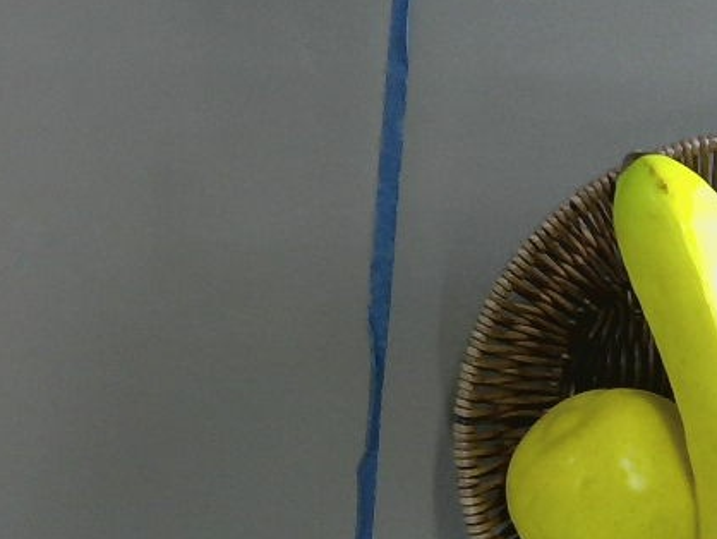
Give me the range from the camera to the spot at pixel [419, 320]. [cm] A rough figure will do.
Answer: 35 cm
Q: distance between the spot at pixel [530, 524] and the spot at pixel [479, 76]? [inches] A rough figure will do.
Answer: 7 in
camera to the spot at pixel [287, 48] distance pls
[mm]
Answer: 360 mm
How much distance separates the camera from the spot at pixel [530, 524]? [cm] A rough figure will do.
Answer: 28 cm
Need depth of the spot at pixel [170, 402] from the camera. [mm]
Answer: 364 mm
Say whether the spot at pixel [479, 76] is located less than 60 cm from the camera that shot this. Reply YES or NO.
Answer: YES
